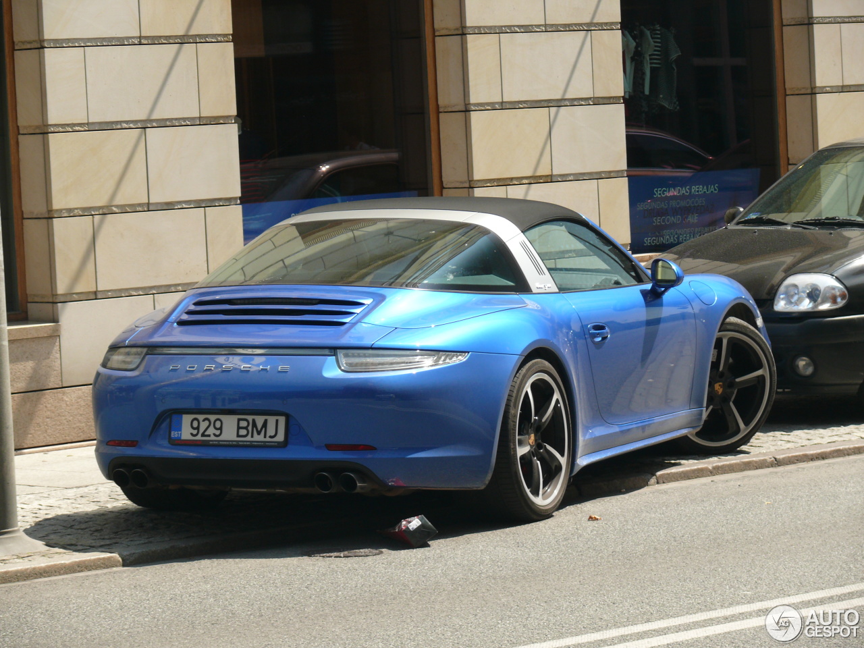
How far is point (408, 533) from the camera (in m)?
12.023
